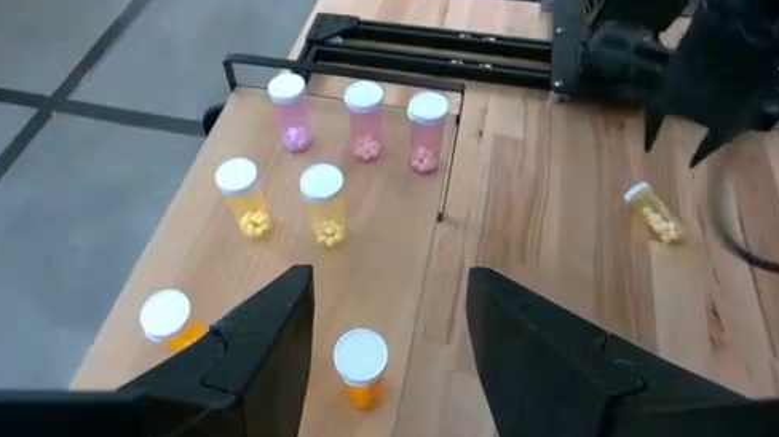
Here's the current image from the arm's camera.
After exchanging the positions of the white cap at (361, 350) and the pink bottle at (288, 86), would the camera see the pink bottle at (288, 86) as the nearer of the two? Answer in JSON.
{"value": "yes"}

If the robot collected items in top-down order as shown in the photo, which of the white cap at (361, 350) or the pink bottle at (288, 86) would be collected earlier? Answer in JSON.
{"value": "the pink bottle"}

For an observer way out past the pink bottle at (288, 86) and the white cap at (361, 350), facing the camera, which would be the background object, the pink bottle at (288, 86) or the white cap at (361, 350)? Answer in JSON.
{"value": "the white cap"}

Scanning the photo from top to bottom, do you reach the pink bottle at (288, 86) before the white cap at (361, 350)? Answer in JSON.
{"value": "yes"}

